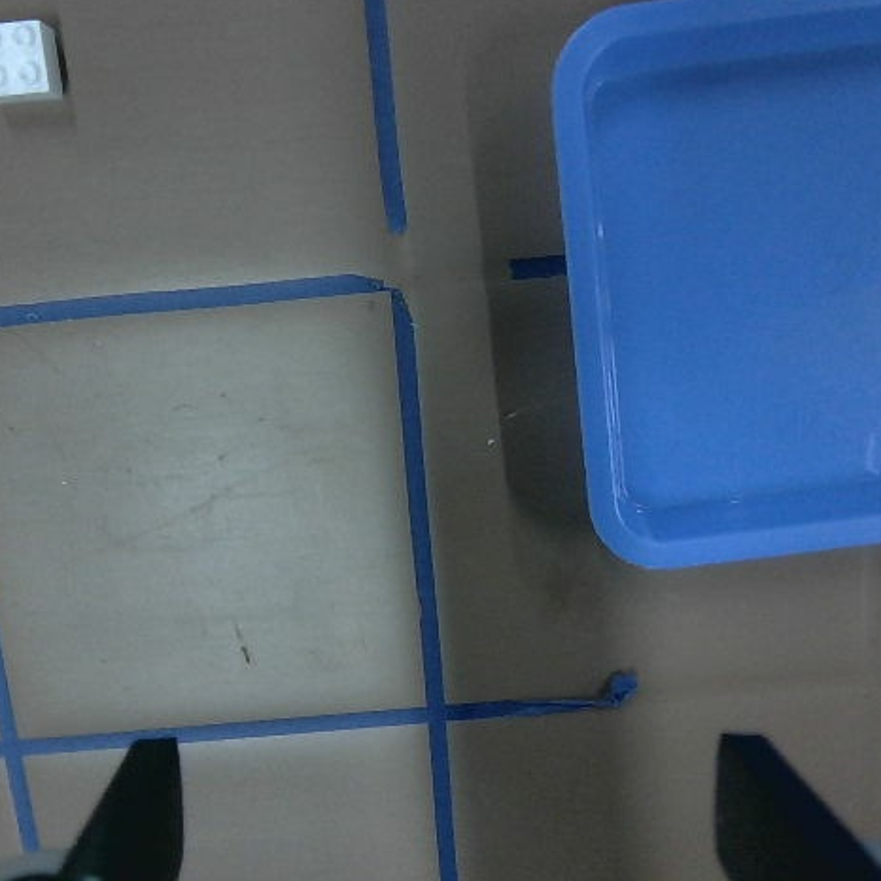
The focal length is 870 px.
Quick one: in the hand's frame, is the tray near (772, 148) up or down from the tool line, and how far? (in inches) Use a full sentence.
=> The gripper's vertical error to the tray near (772, 148), expressed in its own frame, is 6.5 in up.
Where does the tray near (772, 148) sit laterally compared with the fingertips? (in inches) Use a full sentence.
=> In the left-right direction, the tray near (772, 148) is displaced from the claw by 7.0 in to the right.
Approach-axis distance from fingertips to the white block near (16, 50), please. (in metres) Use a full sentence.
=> The forward distance from the fingertips along the gripper's pointing direction to the white block near (16, 50) is 0.270 m.
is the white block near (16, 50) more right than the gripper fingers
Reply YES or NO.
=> NO
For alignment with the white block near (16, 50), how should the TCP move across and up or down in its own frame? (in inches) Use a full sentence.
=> Aligning the claw with the white block near (16, 50) in the gripper's own frame takes 7.3 in to the left and 8.2 in up.
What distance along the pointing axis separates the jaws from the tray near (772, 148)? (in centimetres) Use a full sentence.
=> The remaining forward travel before the fingers are even with the tray near (772, 148) is 28.4 cm.
